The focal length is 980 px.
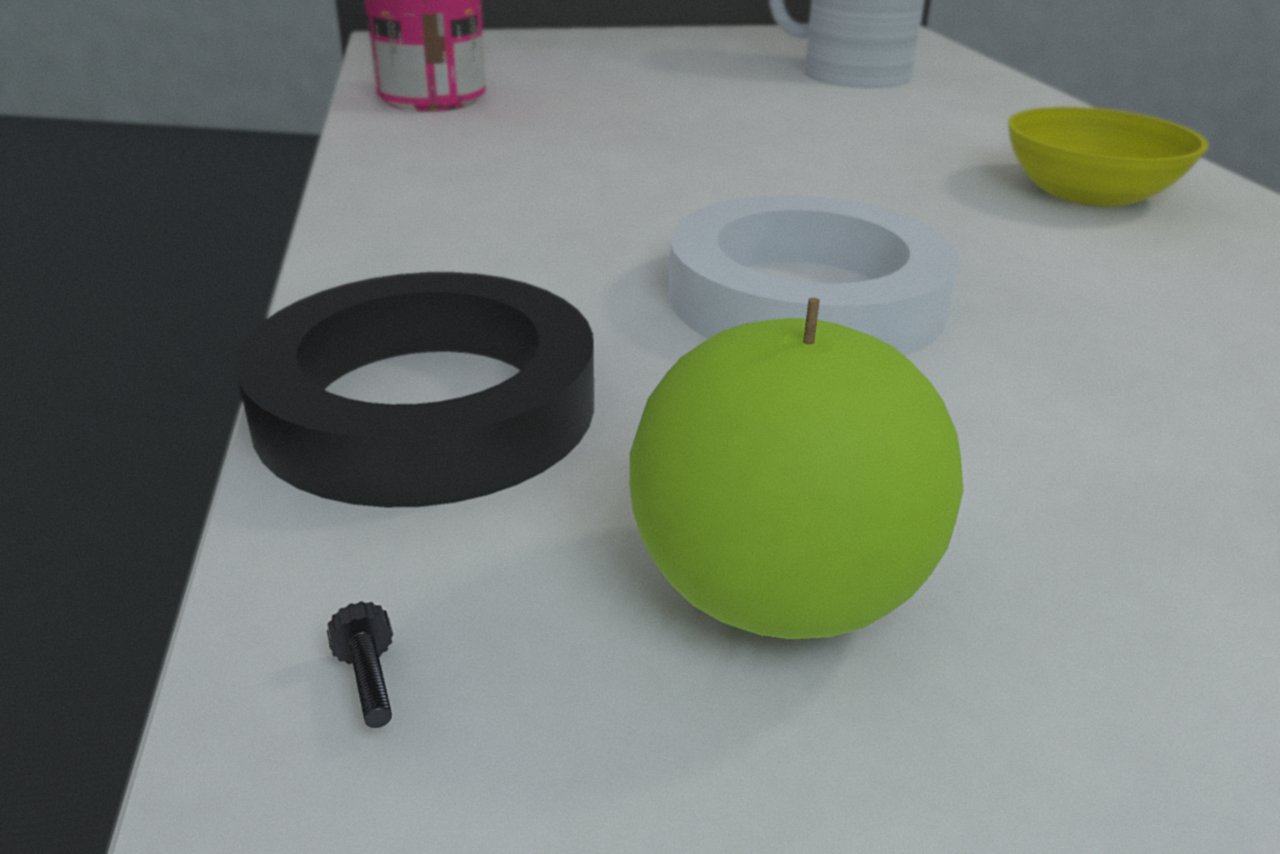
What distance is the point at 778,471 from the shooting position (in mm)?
198

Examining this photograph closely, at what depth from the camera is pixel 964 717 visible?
0.724ft

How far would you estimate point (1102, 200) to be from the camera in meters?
0.493

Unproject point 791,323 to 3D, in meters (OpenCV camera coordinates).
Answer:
(0.035, -0.024, 0.227)

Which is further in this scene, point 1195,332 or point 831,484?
point 1195,332

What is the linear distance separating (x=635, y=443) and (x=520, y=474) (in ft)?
0.230

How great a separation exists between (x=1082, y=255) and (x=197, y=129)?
3415 mm

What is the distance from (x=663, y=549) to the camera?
219mm

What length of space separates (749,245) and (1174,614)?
0.233 meters

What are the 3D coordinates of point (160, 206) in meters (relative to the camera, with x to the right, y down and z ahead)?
(-1.303, -0.599, 2.673)

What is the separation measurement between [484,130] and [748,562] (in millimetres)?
460

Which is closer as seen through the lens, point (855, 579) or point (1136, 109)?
point (855, 579)

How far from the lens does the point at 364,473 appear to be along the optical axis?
0.902 ft

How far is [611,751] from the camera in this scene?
8.30 inches

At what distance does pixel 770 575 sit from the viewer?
0.668ft

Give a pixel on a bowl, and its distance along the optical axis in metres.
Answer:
(1107, 139), 0.542 metres

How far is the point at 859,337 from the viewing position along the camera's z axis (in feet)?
0.731

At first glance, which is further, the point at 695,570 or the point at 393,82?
the point at 393,82
